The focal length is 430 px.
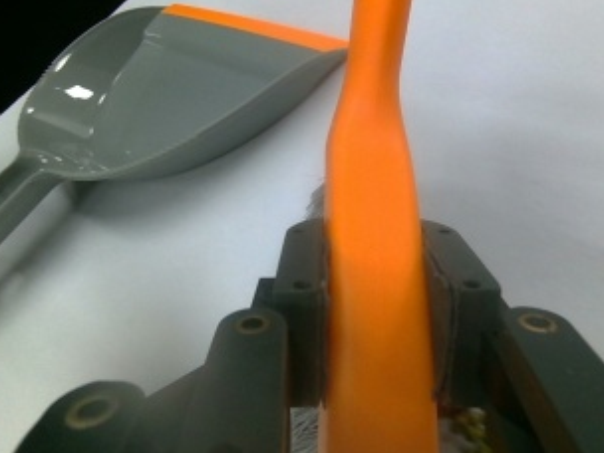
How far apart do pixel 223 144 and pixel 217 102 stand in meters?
0.05

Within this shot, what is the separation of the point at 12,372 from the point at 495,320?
221mm

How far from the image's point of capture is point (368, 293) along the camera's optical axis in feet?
0.27

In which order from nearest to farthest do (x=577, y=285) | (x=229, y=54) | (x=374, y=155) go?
1. (x=374, y=155)
2. (x=577, y=285)
3. (x=229, y=54)

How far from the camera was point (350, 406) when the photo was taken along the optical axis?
0.08 m

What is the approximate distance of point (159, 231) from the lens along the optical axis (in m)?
0.21

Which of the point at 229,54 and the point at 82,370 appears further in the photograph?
the point at 229,54

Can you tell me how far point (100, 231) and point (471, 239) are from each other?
18.6 cm

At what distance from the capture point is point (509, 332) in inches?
2.53

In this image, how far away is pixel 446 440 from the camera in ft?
0.34

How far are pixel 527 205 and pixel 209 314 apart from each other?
12.9cm

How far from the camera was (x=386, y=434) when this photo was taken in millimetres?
73

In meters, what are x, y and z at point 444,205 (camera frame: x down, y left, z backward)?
(-0.008, -0.054, -0.161)

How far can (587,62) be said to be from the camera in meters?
0.17

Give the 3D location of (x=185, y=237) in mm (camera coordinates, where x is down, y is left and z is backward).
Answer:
(5, 54, -206)

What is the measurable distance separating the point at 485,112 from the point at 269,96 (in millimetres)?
97

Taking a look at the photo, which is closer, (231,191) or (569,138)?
(569,138)

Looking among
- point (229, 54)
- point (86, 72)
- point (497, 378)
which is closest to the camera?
point (497, 378)

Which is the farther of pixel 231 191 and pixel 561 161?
pixel 231 191

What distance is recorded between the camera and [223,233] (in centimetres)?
19.8

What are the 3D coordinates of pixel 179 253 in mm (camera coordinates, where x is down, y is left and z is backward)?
(12, 56, -203)

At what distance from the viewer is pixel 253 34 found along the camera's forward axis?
0.865 ft

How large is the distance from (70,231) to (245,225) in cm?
11.2
